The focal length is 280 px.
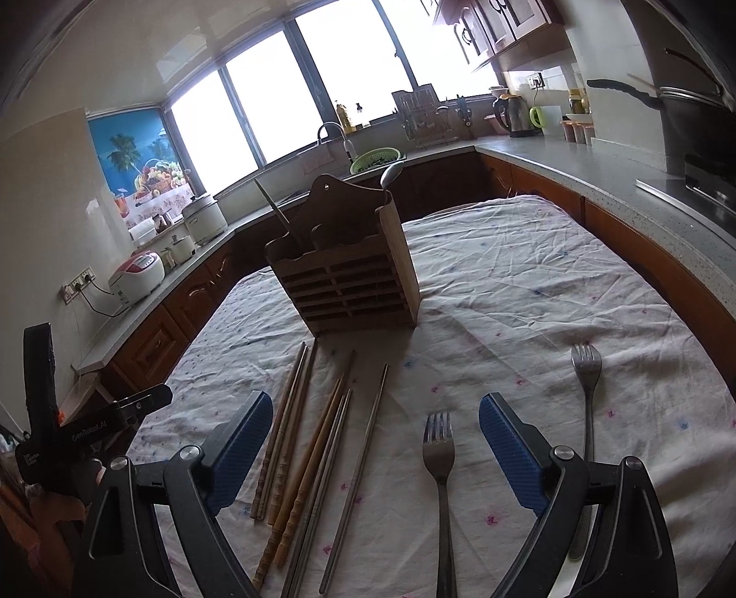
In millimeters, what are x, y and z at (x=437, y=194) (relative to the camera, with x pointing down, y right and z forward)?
(-602, 313, 1298)

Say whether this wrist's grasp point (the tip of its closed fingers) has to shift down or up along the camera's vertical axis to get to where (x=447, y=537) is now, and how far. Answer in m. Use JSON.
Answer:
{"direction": "down", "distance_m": 0.107}

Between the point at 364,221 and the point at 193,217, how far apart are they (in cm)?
172.4

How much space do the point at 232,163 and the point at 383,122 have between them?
4.334 ft

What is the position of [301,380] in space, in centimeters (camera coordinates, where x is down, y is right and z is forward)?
(7.4, -8.3, 31.2)

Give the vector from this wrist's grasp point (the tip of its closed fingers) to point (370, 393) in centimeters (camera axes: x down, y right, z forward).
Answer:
(3.8, -0.5, 13.6)

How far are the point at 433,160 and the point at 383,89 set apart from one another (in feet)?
3.148

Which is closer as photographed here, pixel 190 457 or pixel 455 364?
pixel 190 457

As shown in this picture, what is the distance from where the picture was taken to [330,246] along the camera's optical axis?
29.3 centimetres

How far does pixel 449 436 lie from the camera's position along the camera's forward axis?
0.194 metres

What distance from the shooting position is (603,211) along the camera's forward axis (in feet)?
1.172

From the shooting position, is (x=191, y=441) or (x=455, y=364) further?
(x=191, y=441)

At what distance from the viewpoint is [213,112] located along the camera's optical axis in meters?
1.632

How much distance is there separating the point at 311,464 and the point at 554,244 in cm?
41.5

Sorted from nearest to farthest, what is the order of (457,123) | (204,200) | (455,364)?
1. (455,364)
2. (457,123)
3. (204,200)

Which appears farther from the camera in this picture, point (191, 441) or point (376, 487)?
point (191, 441)

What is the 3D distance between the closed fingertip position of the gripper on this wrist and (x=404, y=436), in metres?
0.108

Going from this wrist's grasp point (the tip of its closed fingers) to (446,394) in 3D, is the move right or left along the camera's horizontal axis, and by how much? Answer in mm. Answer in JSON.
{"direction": "right", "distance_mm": 62}

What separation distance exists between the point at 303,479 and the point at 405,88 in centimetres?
220.6

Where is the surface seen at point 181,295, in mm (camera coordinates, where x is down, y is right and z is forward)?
(-96, -890, 1089)

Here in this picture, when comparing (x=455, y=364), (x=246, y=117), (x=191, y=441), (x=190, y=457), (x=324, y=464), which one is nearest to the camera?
(x=190, y=457)

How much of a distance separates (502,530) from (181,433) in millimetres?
387

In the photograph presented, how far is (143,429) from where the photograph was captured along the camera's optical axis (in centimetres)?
33.0

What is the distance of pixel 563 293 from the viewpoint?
269 mm

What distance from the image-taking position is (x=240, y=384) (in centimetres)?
34.4

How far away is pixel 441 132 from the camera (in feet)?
4.623

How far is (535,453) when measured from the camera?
7.0 cm
